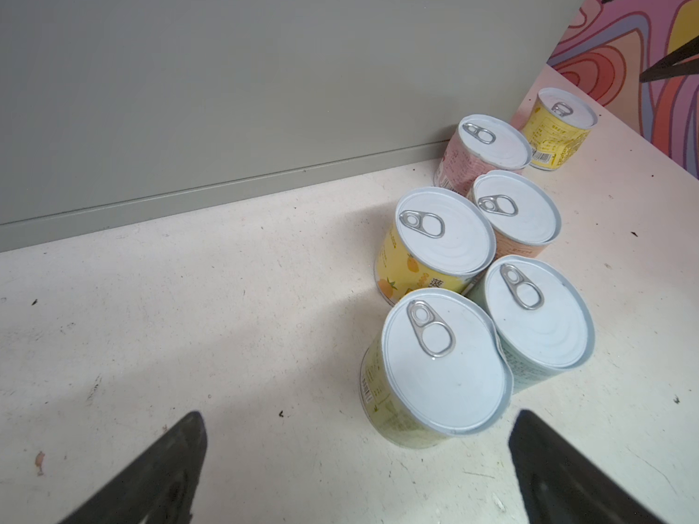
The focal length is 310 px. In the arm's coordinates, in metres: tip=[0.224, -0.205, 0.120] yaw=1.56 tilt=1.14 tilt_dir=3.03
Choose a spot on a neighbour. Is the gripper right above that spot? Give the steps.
Neighbour: pixel (537, 312)
Going straight down, the gripper lands at: (312, 474)
Gap right in the picture: about 0.129 m
Gap up in the picture: about 0.076 m
Picture right, in the arm's axes = (cos(yaw), sin(yaw)) = (cos(1.56), sin(1.56)) = (0.011, 1.000)
Picture up, in the arm's axes = (-sin(yaw), cos(yaw)) = (-1.000, 0.011)
Move = gap right * picture right + gap up * picture up = 0.129 * (0.011, 1.000) + 0.076 * (-1.000, 0.011) = (-0.075, 0.130) m
New position = tip + move = (0.224, -0.205) + (-0.075, 0.130) = (0.149, -0.075) m
Distance to move = sqrt((-0.075)^2 + 0.130^2) = 0.150 m
Lined up (within 0.02 m)? 0.150 >= 0.02, so no
